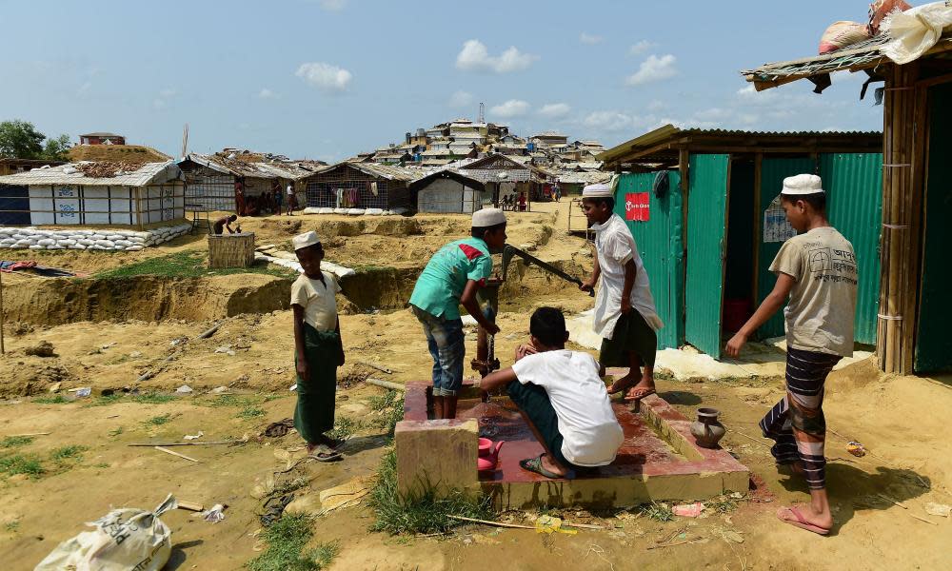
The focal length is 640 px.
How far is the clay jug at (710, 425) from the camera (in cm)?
397.5
